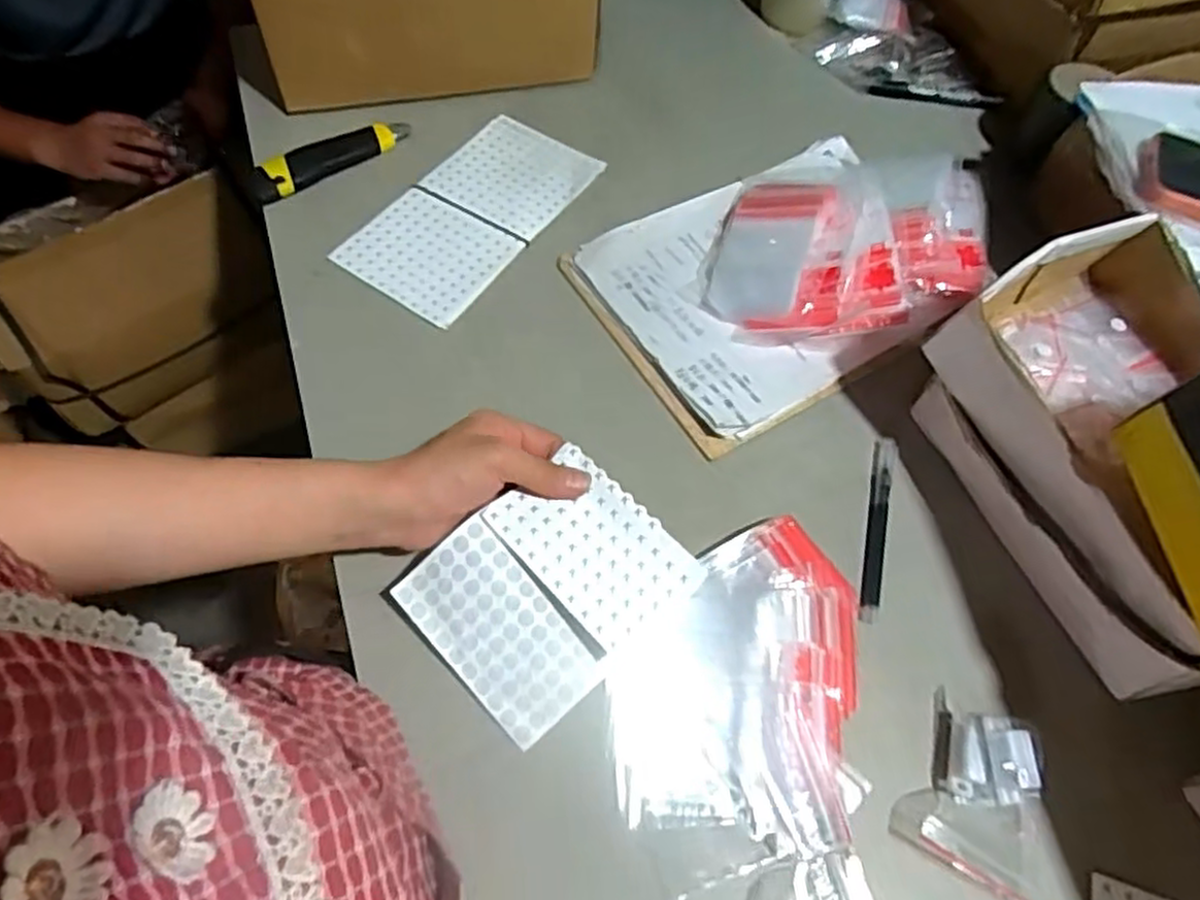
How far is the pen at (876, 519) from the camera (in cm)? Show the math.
Opposite edges: (886, 438), (867, 619)
Actual size across the line of sight ≈ 12.5 cm
Apparent size = √((886 − 867)² + (619 − 438)²) = 182 px
Focal length ≈ 750 px
Distance = focal length × actual size / apparent size = 750 × 12.5 / 182 = 51.5 cm
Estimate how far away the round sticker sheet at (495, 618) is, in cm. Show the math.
Opposite edges: (429, 552), (570, 711)
Actual size across the line of sight ≈ 12.7 cm
Apparent size = √((570 − 429)² + (711 − 552)²) = 213 px
Distance = focal length × actual size / apparent size = 750 × 12.7 / 213 = 44.7 cm
